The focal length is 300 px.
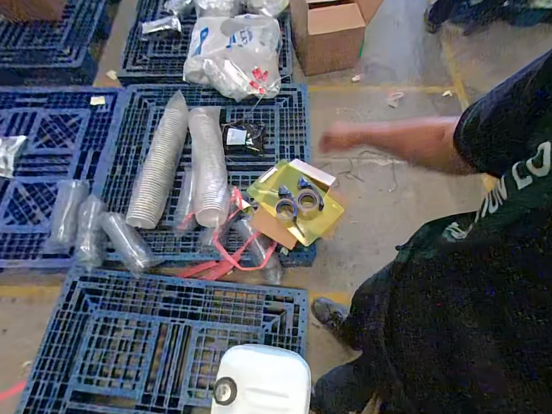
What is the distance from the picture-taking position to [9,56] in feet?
6.080

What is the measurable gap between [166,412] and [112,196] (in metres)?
0.971

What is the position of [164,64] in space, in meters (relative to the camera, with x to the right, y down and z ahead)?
(-0.714, -0.918, 1.937)

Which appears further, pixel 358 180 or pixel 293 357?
pixel 358 180

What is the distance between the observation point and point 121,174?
1.568m

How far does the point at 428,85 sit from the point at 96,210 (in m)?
1.966

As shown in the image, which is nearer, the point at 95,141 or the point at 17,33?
the point at 95,141

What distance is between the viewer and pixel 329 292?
1408 millimetres

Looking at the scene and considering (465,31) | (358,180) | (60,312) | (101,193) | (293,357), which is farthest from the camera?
(465,31)

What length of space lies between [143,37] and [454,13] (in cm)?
202.4

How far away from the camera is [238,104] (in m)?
1.678

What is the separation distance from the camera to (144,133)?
66.10 inches

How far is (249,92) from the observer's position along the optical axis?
1.635m

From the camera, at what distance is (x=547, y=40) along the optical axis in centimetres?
193.4

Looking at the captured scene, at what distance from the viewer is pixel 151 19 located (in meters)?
1.935

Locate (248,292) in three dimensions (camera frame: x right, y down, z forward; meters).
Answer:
(-0.117, 0.369, 1.296)

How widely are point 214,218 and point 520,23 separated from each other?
2.313m

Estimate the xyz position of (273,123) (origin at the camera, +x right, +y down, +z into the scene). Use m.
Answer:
(-0.015, -0.469, 1.688)

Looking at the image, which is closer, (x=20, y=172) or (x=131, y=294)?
(x=131, y=294)

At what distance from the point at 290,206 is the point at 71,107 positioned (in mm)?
1463

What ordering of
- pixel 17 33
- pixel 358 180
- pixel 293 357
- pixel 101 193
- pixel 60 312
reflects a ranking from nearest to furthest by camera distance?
pixel 293 357 < pixel 60 312 < pixel 101 193 < pixel 358 180 < pixel 17 33

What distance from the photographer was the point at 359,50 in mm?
1996

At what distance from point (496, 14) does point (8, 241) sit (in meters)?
3.063
